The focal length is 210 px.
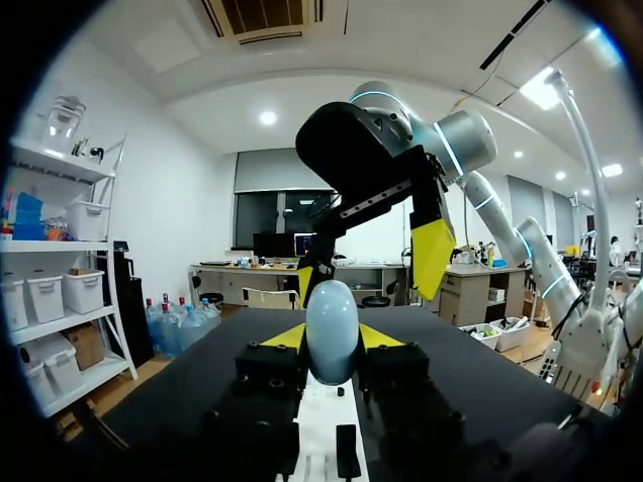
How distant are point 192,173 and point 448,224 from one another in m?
3.04

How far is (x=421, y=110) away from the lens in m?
1.85

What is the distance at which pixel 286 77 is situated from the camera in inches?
58.09

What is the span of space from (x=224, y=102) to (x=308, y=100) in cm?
90.0

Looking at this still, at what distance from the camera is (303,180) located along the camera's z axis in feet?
10.22

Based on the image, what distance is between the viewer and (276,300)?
1.51m

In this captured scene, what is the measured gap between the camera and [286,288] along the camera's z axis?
2.60 meters

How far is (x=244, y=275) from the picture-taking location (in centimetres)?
290.7

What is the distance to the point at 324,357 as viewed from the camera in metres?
0.09

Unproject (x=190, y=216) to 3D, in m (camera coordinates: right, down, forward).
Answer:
(-1.728, -0.326, 2.416)

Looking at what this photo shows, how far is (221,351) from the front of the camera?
1.272ft

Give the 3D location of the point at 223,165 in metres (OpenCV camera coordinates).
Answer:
(-1.622, -1.255, 3.107)

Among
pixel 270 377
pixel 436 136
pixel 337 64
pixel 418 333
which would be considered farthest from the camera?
pixel 337 64

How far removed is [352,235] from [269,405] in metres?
3.00

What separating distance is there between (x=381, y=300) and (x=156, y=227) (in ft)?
8.20

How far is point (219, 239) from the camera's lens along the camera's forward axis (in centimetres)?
305.1

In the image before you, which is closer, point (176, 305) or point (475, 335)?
point (475, 335)

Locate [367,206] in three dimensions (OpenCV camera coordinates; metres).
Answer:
(0.041, -0.031, 0.184)

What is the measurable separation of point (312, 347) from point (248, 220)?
10.888 ft

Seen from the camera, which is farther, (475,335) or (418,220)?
(475,335)

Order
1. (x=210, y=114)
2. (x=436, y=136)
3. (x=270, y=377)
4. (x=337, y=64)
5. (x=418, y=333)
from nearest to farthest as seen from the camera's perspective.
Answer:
(x=270, y=377)
(x=436, y=136)
(x=418, y=333)
(x=337, y=64)
(x=210, y=114)

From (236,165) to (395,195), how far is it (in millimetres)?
3528

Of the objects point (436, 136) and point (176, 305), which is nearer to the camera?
point (436, 136)
